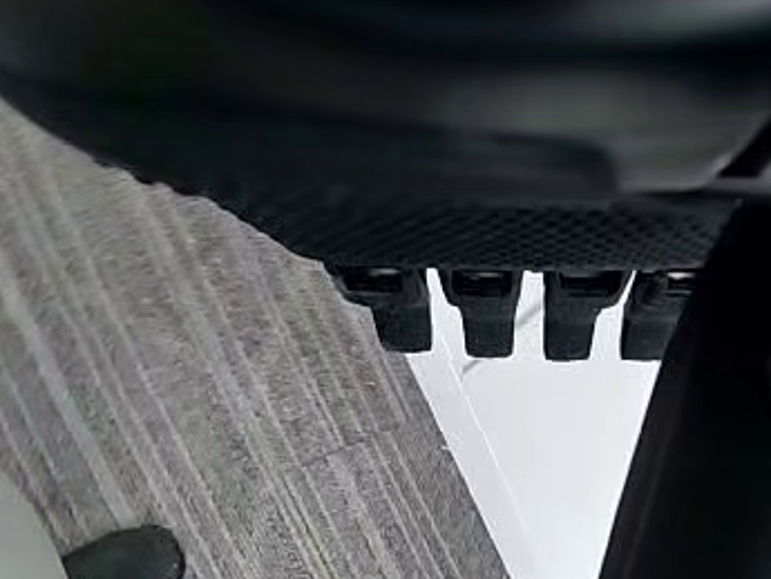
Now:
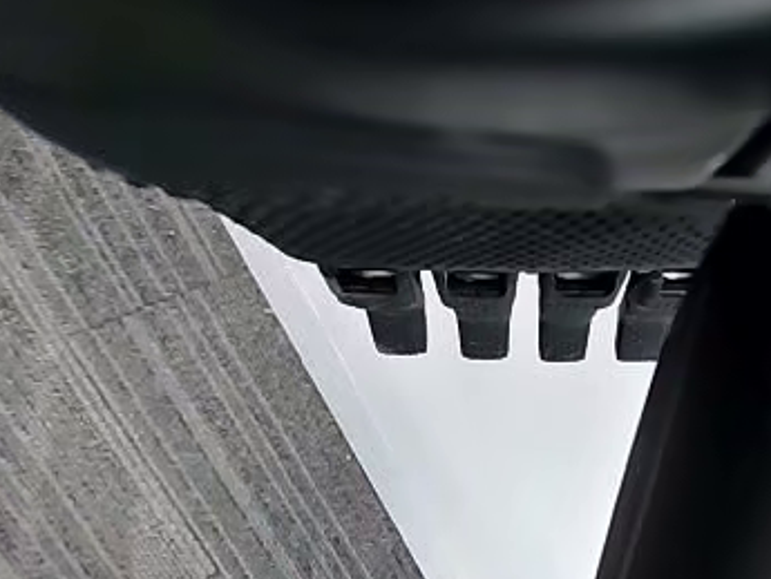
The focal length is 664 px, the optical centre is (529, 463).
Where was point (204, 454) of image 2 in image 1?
[383, 576]
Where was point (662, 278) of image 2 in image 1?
on the gripper
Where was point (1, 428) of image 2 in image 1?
[224, 552]
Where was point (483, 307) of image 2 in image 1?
on the gripper
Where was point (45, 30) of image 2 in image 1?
on the gripper
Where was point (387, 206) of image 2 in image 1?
on the gripper
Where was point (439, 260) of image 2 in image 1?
on the gripper
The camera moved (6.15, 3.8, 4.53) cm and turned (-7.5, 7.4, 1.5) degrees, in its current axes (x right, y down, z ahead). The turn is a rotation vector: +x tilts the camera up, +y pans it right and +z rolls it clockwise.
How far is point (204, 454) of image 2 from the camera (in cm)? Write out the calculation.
Match in image 1: (383, 576)
Lens distortion: small
With the camera's turn undone = (383, 576) rotated by (7.5, -7.4, -1.5) degrees = (295, 495)
Parallax in x = 295 - 204 = 91 px
Pixels from centre = 295 - 529 = -234 px
Depth = (focal length * move right - pixels from centre * move ahead) / parallax = (664 * 6.15 - (-234) * 4.53) / 91 = (4083.6 - (-1060.02)) / 91 = 5143.62 / 91 = 56.5 cm
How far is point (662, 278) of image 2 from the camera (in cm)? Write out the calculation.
Match in image 1: it moves with the camera, so can't triangulate
Depth by eye: about 11.0 cm
